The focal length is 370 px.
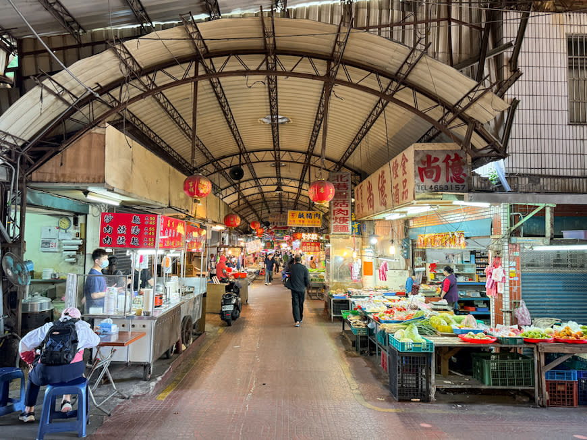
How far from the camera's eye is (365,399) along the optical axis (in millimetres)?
5371

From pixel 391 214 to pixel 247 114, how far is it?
5.63m

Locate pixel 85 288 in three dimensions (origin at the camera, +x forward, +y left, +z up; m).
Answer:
(6.15, 3.43, -1.13)

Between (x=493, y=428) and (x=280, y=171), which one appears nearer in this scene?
(x=493, y=428)

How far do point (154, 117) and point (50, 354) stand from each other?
25.6ft

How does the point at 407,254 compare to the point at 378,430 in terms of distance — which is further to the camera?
the point at 407,254

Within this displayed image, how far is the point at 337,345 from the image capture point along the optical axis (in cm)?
856

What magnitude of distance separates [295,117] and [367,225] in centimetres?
474

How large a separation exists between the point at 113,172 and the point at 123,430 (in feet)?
15.1

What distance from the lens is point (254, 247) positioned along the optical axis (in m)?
23.5

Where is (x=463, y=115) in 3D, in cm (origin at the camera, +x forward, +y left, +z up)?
(740, -337, 207)

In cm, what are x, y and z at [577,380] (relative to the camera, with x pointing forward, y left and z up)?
(527, -402, -227)

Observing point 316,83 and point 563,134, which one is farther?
point 316,83

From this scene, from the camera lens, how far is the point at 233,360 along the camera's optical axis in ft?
23.7

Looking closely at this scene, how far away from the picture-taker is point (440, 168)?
7141mm

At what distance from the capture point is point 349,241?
13078mm

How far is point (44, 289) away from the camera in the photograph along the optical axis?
348 inches

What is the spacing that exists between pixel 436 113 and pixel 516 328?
4.69 meters

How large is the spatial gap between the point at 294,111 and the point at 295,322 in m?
6.47

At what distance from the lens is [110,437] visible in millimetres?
4160

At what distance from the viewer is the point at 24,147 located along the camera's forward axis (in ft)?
22.2

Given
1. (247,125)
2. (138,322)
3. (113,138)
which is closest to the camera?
(138,322)

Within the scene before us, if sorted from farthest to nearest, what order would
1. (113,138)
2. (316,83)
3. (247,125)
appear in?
(247,125) → (316,83) → (113,138)
